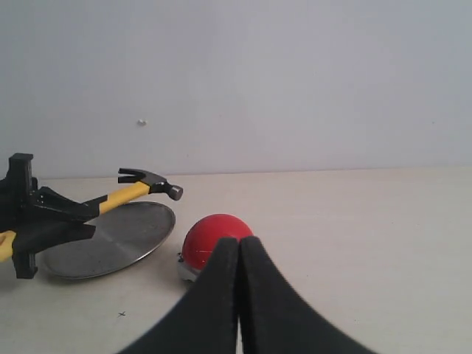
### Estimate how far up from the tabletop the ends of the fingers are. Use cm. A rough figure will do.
around 22 centimetres

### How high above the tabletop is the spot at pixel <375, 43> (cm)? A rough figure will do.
around 23 centimetres

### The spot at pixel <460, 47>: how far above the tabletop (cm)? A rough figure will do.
around 21 centimetres

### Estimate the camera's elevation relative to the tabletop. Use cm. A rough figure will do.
around 30 centimetres

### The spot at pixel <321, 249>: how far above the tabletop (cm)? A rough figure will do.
around 0 centimetres

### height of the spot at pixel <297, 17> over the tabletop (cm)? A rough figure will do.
around 29 centimetres

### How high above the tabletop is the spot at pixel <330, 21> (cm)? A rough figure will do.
around 27 centimetres

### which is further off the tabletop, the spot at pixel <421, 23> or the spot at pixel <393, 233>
the spot at pixel <421, 23>

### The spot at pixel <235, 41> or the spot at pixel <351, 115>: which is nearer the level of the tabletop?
the spot at pixel <351, 115>

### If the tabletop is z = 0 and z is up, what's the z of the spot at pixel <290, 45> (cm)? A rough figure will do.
around 25 centimetres

